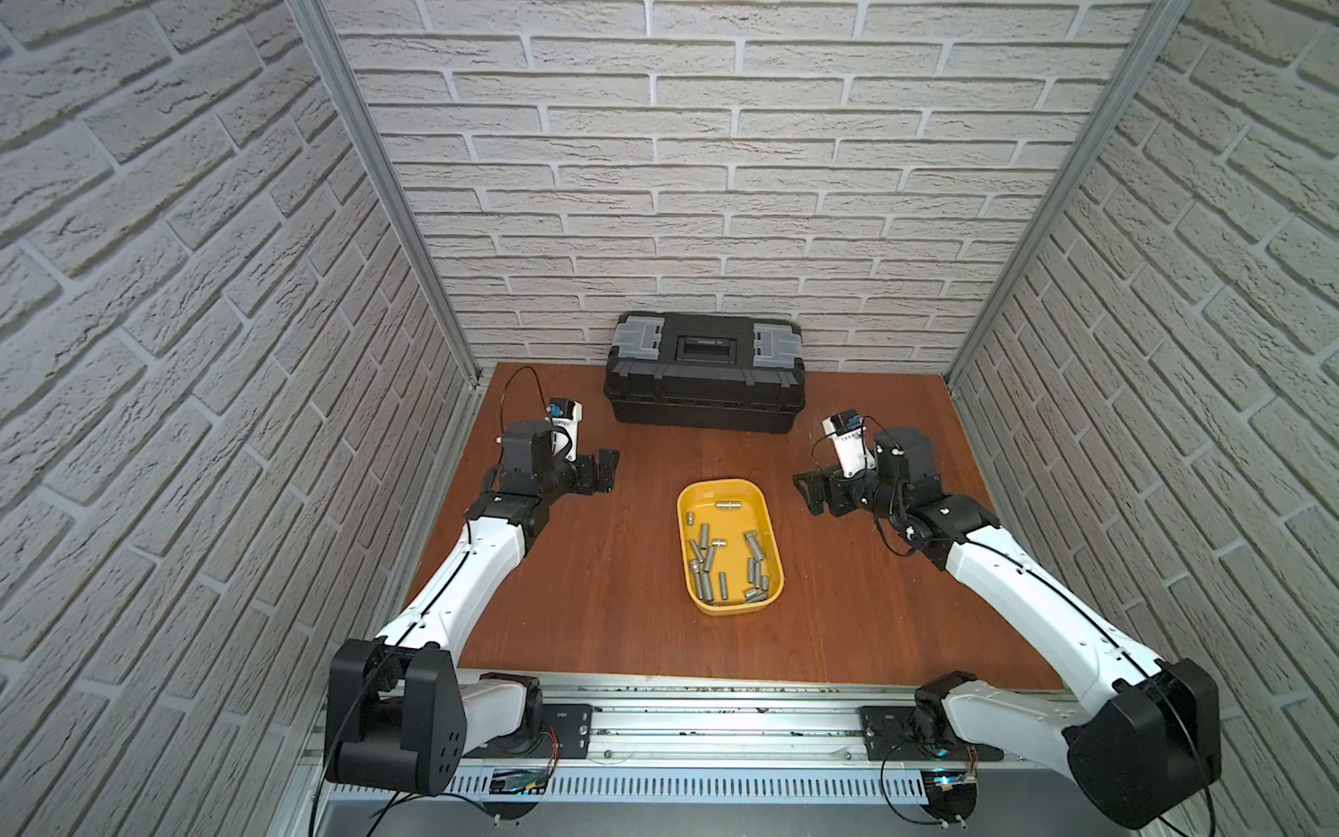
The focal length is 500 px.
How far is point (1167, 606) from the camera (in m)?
0.71
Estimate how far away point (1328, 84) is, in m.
0.53
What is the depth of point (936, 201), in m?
0.94
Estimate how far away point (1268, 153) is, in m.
0.58
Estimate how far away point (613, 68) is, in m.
0.77
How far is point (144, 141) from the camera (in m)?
0.50
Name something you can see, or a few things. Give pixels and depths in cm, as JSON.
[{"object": "black plastic toolbox", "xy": [673, 370], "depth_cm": 100.6}]
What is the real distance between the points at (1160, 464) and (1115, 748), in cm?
49.5
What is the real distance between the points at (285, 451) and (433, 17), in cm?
64.8
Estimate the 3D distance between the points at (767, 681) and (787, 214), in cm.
83.2
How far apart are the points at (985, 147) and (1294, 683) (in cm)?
83.5
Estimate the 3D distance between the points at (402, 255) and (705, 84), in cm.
64.4
